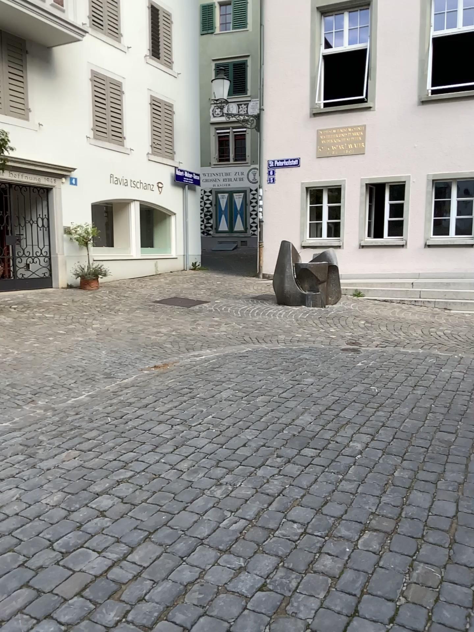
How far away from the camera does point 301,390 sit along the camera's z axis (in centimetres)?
476

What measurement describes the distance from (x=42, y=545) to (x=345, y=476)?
5.45ft

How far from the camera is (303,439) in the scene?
3609mm

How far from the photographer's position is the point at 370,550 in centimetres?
235

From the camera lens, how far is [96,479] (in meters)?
3.03

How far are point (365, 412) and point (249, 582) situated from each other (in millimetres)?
2288

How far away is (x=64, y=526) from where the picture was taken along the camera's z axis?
2541 millimetres

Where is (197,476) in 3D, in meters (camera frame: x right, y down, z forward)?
(-0.24, 0.95, 3.06)

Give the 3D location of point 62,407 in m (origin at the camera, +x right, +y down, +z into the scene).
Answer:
(-1.43, 0.76, 4.27)

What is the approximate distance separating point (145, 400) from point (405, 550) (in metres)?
2.63

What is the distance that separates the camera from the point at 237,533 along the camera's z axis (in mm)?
2469

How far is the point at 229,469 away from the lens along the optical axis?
10.3 feet

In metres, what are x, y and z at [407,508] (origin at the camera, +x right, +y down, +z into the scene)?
(0.87, 1.00, 2.70)

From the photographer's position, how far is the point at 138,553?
2314mm

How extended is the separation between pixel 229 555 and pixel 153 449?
4.17 feet

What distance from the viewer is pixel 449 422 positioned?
12.9 ft
